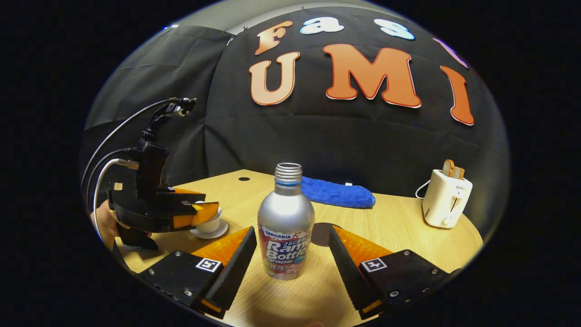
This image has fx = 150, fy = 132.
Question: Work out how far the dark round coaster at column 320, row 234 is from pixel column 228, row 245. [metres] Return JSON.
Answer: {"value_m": 0.238}

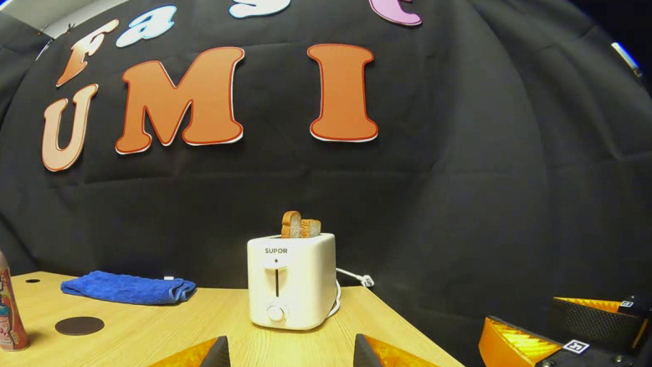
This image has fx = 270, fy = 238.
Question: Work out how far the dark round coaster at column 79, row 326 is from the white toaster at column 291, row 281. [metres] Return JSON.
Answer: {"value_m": 0.391}

